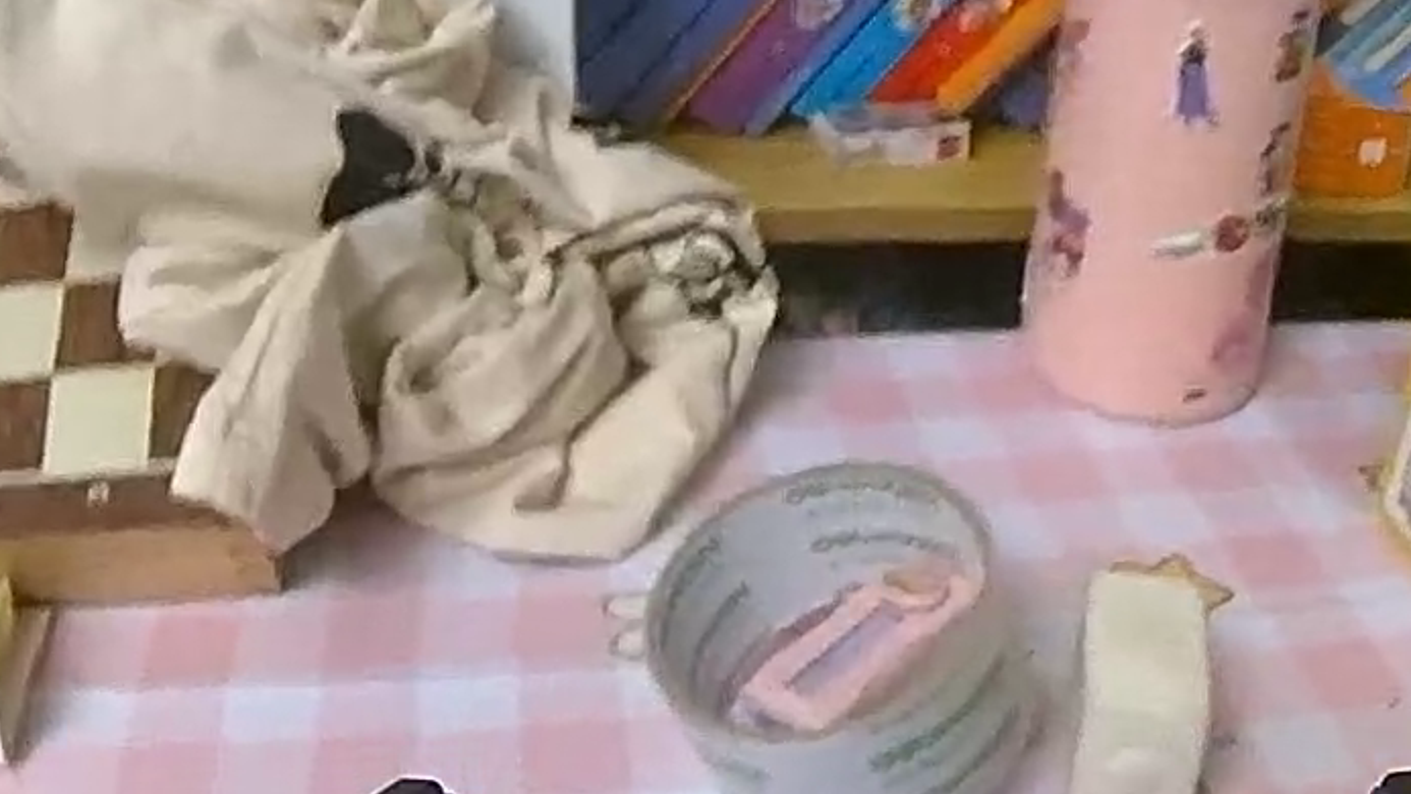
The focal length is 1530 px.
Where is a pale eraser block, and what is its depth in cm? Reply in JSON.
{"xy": [1145, 626], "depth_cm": 36.4}
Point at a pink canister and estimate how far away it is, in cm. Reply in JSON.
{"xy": [1192, 19], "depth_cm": 44.8}
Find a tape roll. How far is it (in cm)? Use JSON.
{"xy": [931, 746], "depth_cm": 32.2}
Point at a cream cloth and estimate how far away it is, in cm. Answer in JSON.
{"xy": [524, 341], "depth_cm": 42.2}
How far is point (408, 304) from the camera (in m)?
0.409
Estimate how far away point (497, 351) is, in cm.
41.9
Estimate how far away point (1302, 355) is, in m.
0.572
